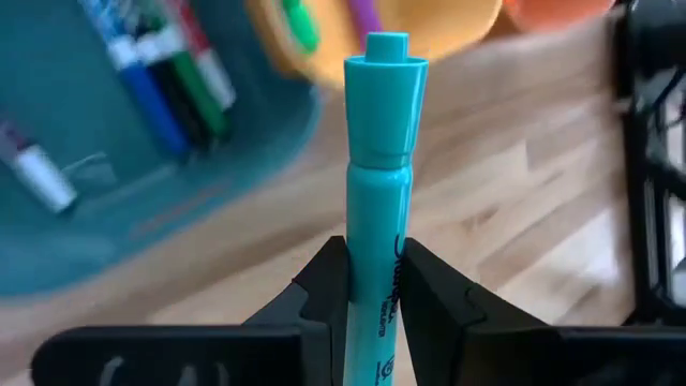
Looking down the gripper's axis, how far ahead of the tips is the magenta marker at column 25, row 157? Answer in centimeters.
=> 6.3 cm
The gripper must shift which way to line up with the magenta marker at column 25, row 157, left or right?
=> left
